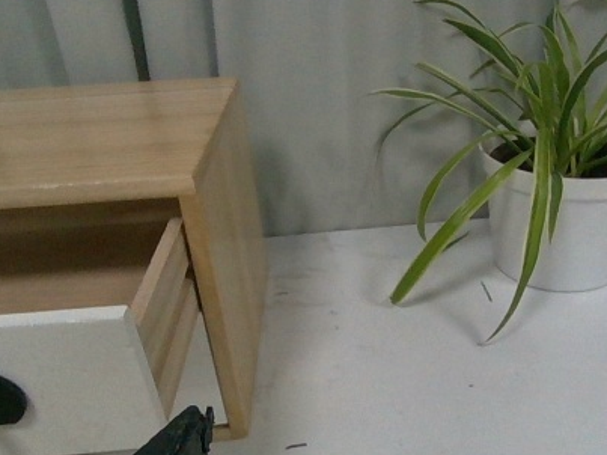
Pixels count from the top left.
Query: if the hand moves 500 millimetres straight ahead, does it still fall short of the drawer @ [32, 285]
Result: No.
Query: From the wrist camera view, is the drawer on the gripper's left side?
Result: Yes.
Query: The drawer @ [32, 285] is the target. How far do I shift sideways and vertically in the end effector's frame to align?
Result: 240 millimetres left / 137 millimetres down.
